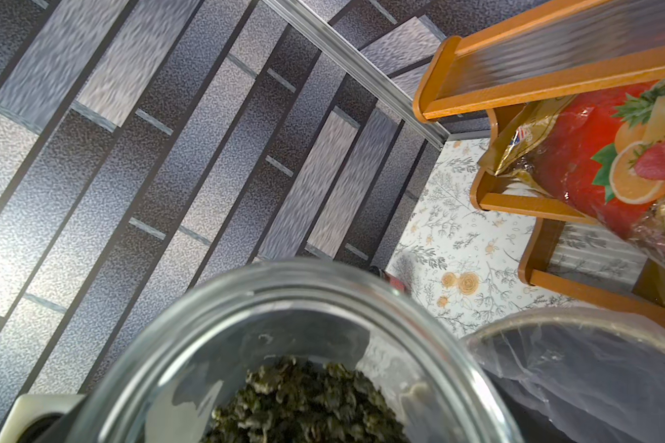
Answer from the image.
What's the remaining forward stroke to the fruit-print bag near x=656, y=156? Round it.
around 7 inches

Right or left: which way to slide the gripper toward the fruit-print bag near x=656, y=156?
right

